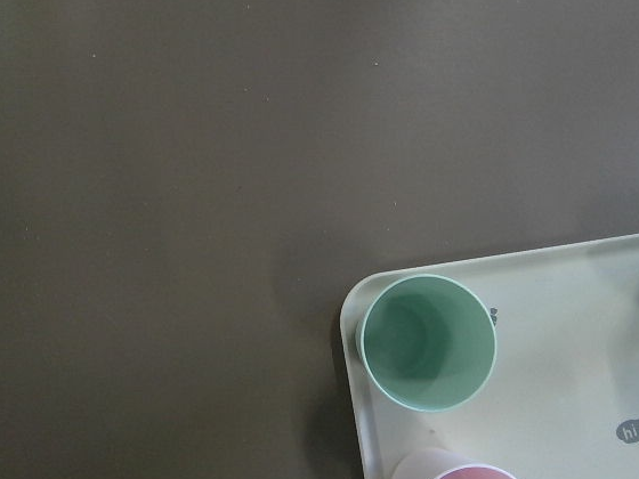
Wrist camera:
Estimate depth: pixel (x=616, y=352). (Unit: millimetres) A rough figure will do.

Depth: 389 mm.

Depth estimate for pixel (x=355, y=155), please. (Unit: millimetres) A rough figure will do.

The camera is 394 mm from pixel (x=355, y=155).

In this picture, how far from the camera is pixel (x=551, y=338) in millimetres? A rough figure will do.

Approximately 386 mm.

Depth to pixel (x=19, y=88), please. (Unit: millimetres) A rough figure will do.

Depth: 377 mm.

